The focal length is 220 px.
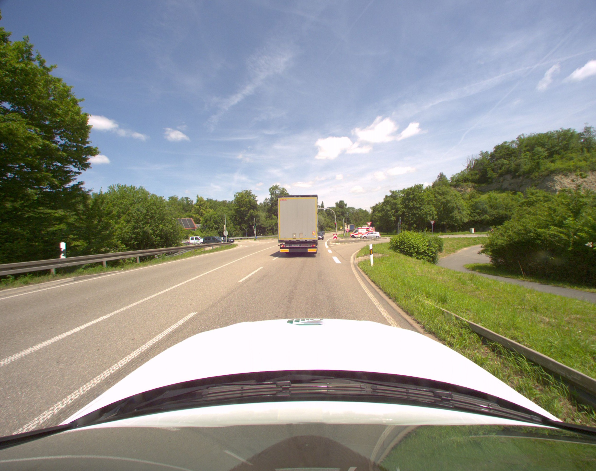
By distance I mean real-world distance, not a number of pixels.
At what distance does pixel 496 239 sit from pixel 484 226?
63.2m

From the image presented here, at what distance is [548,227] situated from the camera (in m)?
12.2

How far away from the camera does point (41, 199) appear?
974 cm

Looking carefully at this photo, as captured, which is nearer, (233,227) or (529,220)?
(529,220)

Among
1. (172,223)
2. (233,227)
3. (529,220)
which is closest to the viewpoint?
(529,220)

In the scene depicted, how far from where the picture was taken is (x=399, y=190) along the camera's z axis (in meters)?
61.3

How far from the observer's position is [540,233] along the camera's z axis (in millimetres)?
12109

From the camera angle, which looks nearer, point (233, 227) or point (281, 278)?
point (281, 278)

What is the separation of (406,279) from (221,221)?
73.0 m

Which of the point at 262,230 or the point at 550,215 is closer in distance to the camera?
the point at 550,215

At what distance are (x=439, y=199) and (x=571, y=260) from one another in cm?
5190

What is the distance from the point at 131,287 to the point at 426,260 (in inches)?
531

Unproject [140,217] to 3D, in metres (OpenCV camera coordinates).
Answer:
(-16.67, -1.65, 22.96)

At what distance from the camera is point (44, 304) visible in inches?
202

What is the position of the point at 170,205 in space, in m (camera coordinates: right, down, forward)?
(-15.24, -3.32, 25.86)

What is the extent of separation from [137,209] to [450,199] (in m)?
61.5

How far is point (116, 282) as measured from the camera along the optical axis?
7455mm

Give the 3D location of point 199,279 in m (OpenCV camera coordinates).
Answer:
(-3.54, 1.55, 7.68)

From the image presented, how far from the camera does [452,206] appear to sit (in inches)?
2152

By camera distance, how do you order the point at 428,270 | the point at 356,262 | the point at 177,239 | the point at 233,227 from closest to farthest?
the point at 428,270
the point at 356,262
the point at 177,239
the point at 233,227

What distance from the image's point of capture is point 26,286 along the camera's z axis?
6381 mm

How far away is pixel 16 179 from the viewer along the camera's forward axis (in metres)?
8.99

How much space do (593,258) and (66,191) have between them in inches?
981
